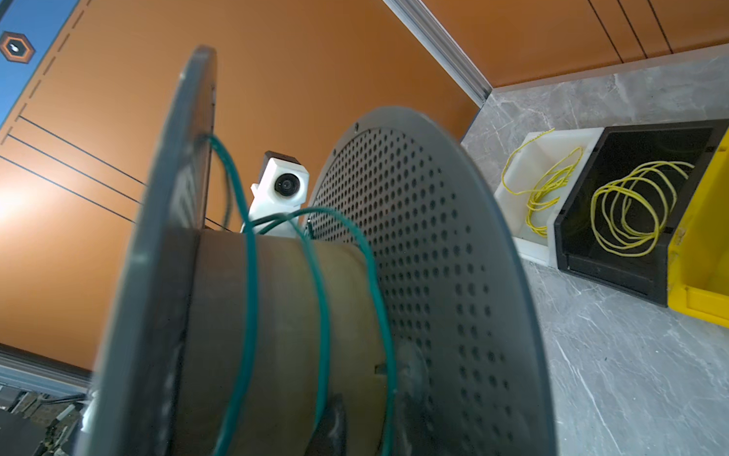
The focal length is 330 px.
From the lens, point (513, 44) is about 69.5 cm away.
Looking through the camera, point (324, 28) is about 71.2 cm away.
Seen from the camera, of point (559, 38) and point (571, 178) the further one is point (559, 38).
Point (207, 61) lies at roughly 8.7 cm from the camera.
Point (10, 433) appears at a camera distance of 63.1 cm.
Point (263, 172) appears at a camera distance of 28.2 cm.
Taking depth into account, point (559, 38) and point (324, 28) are 47.4 cm apart.
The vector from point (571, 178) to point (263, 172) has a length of 39.0 cm.
